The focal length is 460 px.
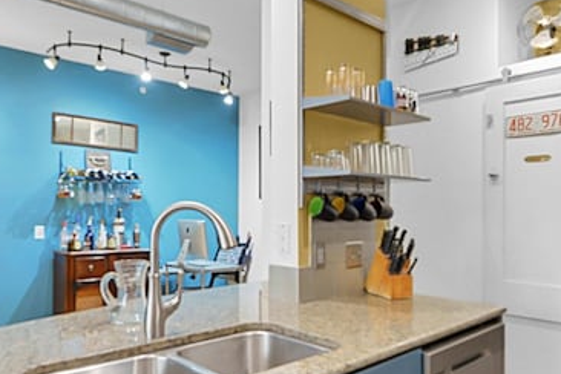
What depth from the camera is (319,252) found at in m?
2.10

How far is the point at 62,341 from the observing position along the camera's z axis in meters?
1.36

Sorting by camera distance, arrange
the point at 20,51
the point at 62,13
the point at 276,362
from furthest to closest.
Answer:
the point at 20,51
the point at 62,13
the point at 276,362

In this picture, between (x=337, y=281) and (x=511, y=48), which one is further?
(x=511, y=48)

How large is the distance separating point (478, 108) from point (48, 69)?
14.5 ft

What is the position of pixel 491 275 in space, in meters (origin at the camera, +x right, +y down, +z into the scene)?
(1.37, 0.58, 2.93)

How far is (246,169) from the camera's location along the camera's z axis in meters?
6.73

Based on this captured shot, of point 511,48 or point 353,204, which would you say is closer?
point 353,204

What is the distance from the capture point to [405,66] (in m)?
3.65

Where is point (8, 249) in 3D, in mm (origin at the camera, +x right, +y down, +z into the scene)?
(-2818, 660, 4853)

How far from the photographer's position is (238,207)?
6811 mm

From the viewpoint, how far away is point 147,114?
235 inches

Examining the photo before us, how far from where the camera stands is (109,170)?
5.52m

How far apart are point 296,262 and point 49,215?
4.06 metres

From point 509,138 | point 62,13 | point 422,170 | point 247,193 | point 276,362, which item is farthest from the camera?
point 247,193

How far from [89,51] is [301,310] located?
14.1 ft

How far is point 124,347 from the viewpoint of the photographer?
1.28m

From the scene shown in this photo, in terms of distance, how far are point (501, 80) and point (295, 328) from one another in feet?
7.61

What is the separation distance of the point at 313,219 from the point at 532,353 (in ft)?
5.78

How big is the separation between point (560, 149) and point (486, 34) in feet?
3.23

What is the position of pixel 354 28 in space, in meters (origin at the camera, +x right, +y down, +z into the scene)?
(0.38, -0.79, 2.41)

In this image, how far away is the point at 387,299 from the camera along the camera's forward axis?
6.83 feet
